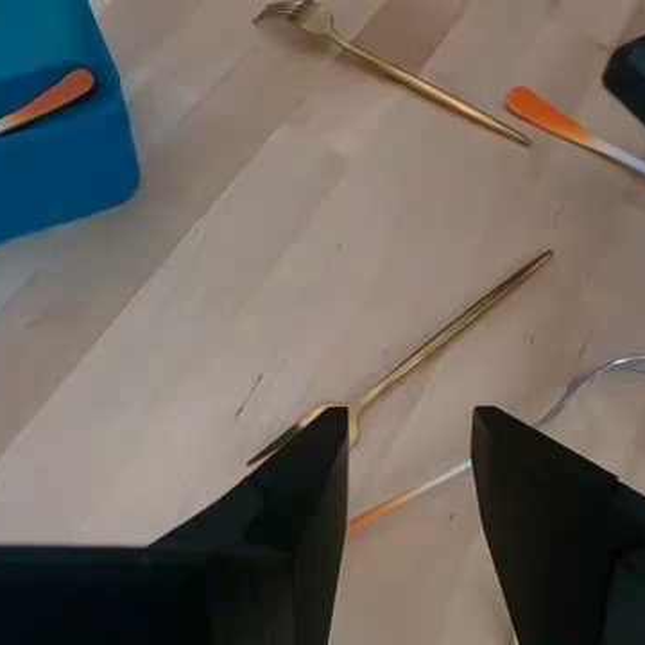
Operator: If the orange-handled utensil seen at (72, 88) were mistakenly moved to exactly where the gold utensil seen at (495, 296) is, would it shift to the right or left? Format: JSON
Robot: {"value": "right"}
Operator: From the viewpoint of someone looking back toward the camera, is the orange-handled utensil seen at (72, 88) left of the gold utensil seen at (495, 296)? Format: JSON
Robot: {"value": "no"}
